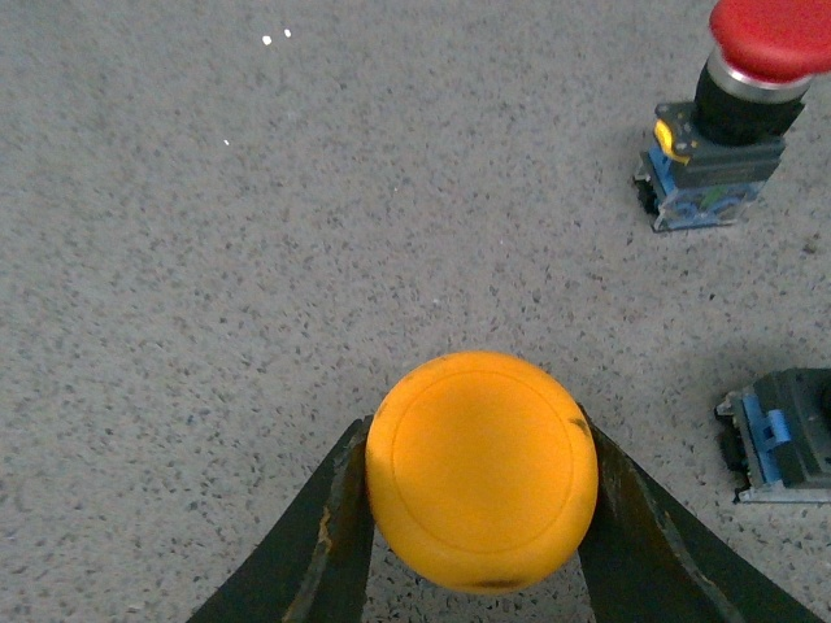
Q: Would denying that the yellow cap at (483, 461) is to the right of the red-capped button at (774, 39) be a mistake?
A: No
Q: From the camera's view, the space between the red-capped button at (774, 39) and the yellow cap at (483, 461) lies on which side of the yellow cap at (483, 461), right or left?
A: Right
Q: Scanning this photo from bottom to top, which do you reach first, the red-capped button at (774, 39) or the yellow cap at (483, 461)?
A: The yellow cap
